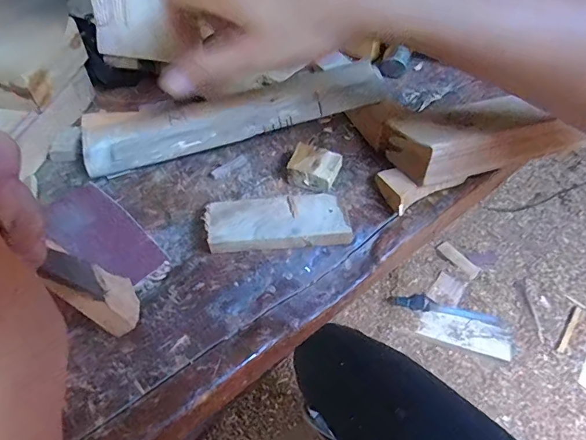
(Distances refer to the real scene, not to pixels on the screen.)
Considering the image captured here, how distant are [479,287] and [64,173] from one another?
1265 mm

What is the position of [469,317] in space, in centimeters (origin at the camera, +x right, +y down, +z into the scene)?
(51.7, 28.6, 127.4)

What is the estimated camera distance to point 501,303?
4.342 feet

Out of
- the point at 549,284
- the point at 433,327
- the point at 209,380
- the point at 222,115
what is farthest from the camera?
the point at 549,284

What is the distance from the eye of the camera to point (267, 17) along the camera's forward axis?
0.26 m

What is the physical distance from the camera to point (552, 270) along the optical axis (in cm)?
142.6

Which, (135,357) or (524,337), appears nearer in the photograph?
(135,357)

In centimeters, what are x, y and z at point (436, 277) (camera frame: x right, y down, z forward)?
(43.5, 17.3, 132.0)

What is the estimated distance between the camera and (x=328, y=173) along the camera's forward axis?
0.34 metres

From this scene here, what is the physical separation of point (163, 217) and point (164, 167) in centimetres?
5.6

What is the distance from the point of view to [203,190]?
13.82 inches

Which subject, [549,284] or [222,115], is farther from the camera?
[549,284]

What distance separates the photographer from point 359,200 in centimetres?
34.5

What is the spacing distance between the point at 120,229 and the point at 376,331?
1018 mm

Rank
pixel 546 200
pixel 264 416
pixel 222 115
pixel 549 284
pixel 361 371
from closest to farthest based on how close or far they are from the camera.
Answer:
pixel 222 115 → pixel 361 371 → pixel 264 416 → pixel 549 284 → pixel 546 200

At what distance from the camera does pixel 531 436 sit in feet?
3.65

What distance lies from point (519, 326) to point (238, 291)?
4.094 ft

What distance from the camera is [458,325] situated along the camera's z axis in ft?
4.11

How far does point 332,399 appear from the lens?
0.58 metres

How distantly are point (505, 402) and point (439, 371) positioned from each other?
0.18 m

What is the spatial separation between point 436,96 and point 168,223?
289mm

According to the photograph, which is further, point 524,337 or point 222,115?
point 524,337

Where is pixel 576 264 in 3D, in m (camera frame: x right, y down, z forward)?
(0.956, 0.151, 1.466)
